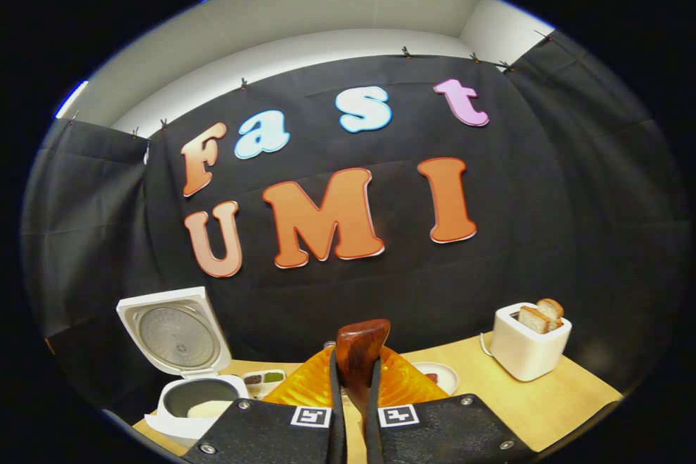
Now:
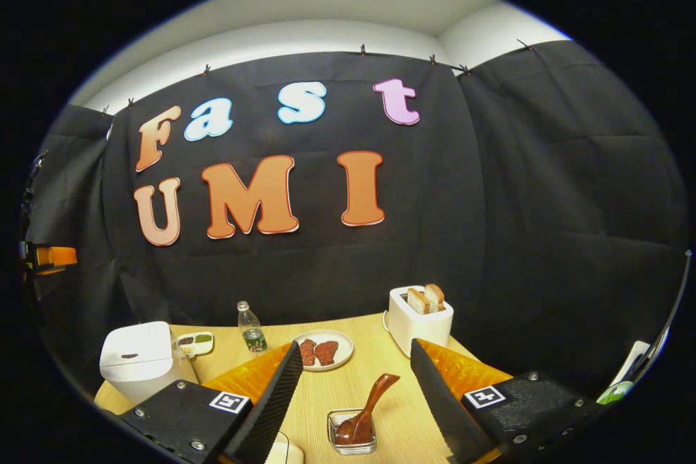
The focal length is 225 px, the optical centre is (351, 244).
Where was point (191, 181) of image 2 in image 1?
[250, 204]
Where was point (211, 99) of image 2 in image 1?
[258, 112]
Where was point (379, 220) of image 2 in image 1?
[471, 234]
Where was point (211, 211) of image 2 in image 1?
[278, 237]
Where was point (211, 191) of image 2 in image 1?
[276, 213]
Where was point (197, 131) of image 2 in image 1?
[250, 148]
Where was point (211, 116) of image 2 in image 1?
[262, 130]
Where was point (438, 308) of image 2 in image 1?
[557, 325]
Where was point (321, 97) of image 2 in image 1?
[384, 102]
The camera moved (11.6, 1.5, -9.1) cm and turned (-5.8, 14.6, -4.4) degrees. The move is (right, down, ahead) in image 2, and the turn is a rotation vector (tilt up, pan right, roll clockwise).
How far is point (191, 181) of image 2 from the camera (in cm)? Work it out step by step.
Match in image 1: (250, 204)
Lens distortion: too large to triangulate
Depth ≈ 68.7 cm
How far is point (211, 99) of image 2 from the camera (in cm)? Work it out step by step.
Match in image 1: (258, 112)
Lens distortion: too large to triangulate
Depth ≈ 62.3 cm
